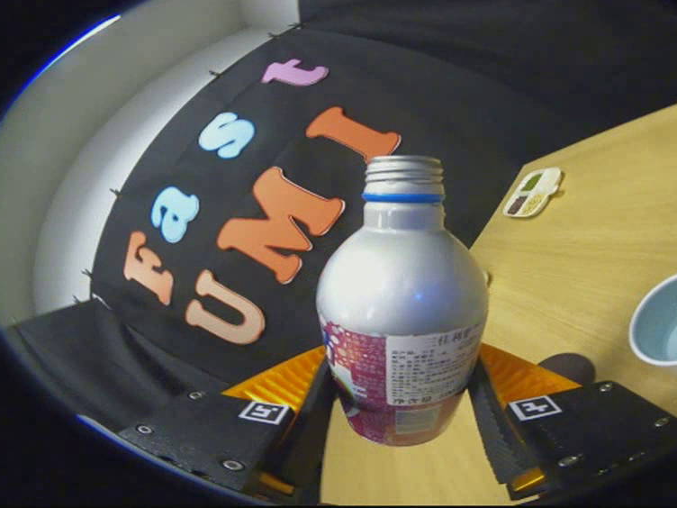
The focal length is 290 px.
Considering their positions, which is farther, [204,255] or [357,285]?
[204,255]

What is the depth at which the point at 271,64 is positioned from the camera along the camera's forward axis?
76.3 cm

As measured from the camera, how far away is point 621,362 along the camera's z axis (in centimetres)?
13.2

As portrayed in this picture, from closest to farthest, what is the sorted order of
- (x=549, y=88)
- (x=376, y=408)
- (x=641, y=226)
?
(x=376, y=408) → (x=641, y=226) → (x=549, y=88)

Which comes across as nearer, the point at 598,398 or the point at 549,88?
the point at 598,398

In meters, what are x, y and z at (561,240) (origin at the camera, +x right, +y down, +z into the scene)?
(0.292, -0.017, 0.309)

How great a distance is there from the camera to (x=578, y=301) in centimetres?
22.7

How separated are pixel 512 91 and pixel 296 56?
0.702 metres

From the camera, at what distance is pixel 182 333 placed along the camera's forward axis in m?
0.924

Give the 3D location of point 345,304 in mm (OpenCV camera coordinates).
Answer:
(2, 18, 92)

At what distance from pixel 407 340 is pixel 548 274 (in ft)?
1.079

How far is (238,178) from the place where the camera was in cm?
82.0

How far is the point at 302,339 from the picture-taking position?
0.860m

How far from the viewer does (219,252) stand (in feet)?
2.818

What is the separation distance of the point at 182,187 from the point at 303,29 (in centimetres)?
74.9

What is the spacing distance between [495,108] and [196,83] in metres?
1.228

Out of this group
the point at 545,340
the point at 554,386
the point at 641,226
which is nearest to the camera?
the point at 554,386

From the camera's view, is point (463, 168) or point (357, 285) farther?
point (463, 168)

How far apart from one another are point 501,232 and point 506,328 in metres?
0.270

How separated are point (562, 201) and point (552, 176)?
8.5 cm

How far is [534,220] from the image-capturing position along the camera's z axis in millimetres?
414

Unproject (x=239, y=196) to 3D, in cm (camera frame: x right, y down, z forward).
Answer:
(-30.0, -18.8, 82.7)

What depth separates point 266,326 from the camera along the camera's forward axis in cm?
87.0
